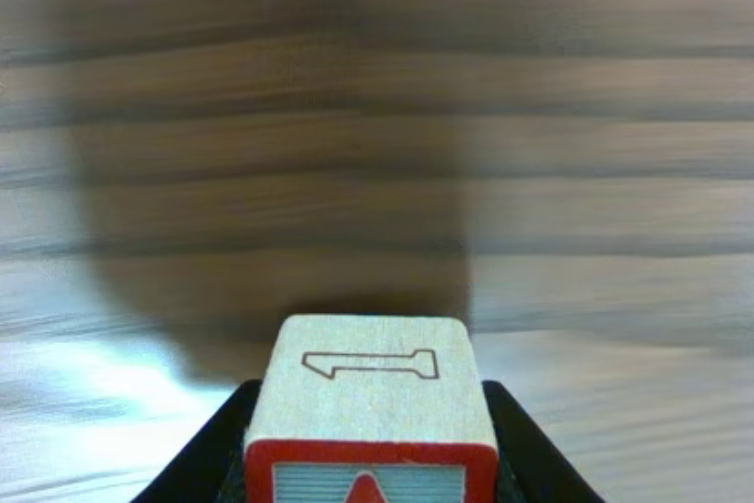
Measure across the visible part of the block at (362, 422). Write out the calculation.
Real size: about 2.8 cm
Edge pixels: (252, 422), (490, 422)
Size in pixels = 490 - 252 = 238 px
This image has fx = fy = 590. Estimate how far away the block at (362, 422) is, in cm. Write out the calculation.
Distance from the camera = focal length * real size / size in pixels = 590 * 2.8 / 238 = 6.9 cm
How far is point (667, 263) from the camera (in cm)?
10.3
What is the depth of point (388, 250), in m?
0.095
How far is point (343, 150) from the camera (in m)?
0.089
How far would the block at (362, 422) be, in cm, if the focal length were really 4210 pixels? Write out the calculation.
Distance from the camera = focal length * real size / size in pixels = 4210 * 2.8 / 238 = 49.5 cm
